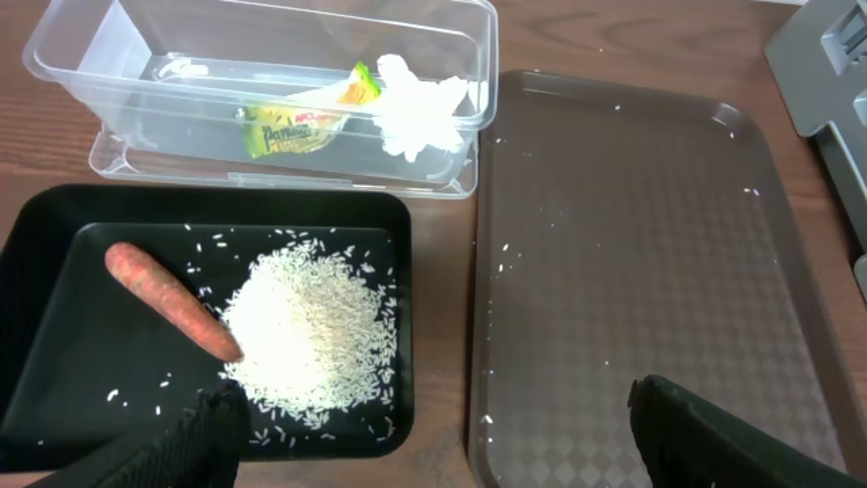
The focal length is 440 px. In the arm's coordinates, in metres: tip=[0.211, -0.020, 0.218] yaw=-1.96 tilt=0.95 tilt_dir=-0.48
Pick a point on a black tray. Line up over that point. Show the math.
Black tray: at (88, 344)
Where the gripper would land: (391, 453)
Gap right in the image ≈ -0.214 m
Gap up in the image ≈ 0.066 m
Image right, in the arm's axes = (cos(yaw), sin(yaw)) = (cos(-1.96), sin(-1.96)) = (-0.379, -0.925)
Image up, in the arm's axes = (-sin(yaw), cos(yaw)) = (0.925, -0.379)
Move = gap right * image right + gap up * image up = -0.214 * (-0.379, -0.925) + 0.066 * (0.925, -0.379) = (0.142, 0.173) m
New position = tip + move = (0.211, -0.020) + (0.142, 0.173) = (0.353, 0.153) m
Length of the move = sqrt(0.142^2 + 0.173^2) = 0.224 m
Lined up already (within 0.02 m)? 0.224 >= 0.02, so no
